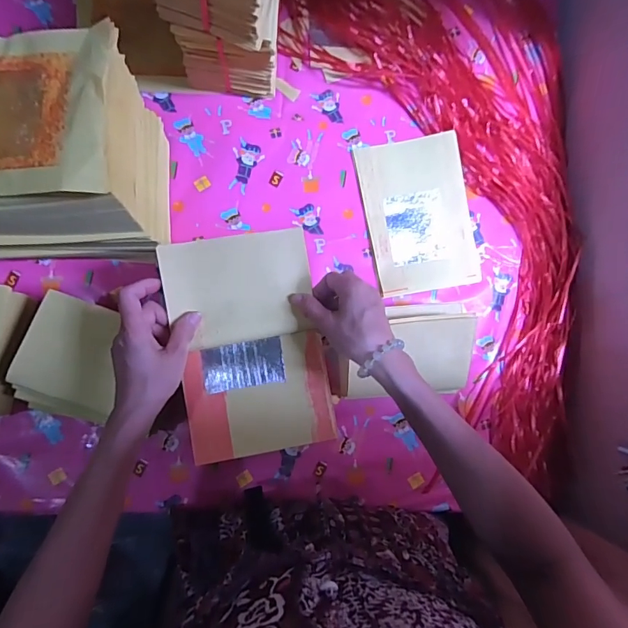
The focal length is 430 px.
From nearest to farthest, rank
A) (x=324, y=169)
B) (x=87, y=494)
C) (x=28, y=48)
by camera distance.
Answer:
(x=87, y=494) → (x=28, y=48) → (x=324, y=169)

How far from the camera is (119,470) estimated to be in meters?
0.382

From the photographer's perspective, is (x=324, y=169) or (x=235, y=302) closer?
(x=235, y=302)

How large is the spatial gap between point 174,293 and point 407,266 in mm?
352

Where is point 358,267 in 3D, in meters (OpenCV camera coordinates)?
(0.067, -0.070, 0.645)

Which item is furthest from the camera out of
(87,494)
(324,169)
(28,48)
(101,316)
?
(324,169)

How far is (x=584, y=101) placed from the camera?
657mm

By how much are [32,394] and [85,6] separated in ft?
1.775

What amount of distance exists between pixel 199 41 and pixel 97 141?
24.5 centimetres

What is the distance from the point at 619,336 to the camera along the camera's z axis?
0.568m

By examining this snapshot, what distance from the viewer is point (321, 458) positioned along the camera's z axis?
620 millimetres

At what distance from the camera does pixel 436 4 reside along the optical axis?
67.1 cm

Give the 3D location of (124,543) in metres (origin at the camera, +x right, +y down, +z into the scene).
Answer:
(-0.533, 0.646, 1.221)

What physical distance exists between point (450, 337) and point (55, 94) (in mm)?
499

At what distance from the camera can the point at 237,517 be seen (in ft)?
1.647

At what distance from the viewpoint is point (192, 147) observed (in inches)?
24.76

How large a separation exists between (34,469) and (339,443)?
0.414 m

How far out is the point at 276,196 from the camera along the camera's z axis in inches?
25.30

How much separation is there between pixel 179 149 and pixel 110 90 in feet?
0.772

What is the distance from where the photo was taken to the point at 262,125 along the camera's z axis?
644 millimetres

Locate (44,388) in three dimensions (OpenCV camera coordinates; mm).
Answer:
(-308, 86, 497)

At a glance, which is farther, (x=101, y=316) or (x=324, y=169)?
(x=324, y=169)

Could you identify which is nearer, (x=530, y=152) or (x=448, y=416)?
(x=448, y=416)
